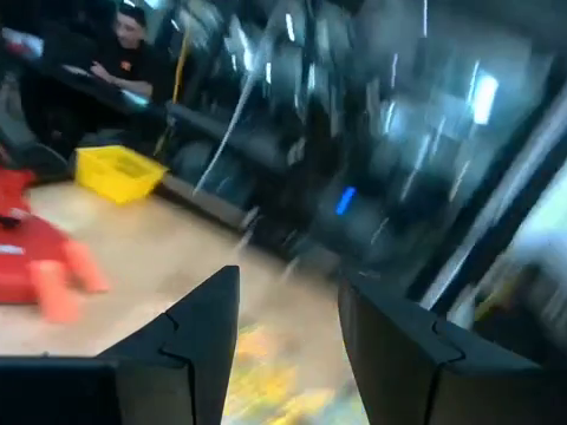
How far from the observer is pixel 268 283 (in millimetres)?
664

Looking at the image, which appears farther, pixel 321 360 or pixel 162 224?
pixel 162 224

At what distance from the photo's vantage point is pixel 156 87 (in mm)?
2472

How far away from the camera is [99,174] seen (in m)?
0.621

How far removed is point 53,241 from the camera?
1.307 feet

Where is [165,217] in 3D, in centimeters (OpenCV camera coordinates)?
(-22.0, 1.0, 69.9)

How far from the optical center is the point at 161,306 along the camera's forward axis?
17.49 inches

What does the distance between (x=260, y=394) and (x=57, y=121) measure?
2660mm

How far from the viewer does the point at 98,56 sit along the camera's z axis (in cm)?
228.4

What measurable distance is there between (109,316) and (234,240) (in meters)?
0.405

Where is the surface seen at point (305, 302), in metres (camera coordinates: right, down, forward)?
(0.037, 0.159, 0.678)

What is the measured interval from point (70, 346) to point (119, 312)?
0.256 feet

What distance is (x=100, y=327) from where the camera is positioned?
359 mm

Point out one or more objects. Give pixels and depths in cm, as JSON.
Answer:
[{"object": "person", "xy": [125, 53], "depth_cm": 249.3}]

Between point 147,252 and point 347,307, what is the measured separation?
1.634 feet

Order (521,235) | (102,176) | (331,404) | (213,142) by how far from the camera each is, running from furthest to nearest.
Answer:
(213,142) > (521,235) > (102,176) > (331,404)

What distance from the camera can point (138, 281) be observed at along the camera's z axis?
0.465 metres

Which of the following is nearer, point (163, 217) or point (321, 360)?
point (321, 360)
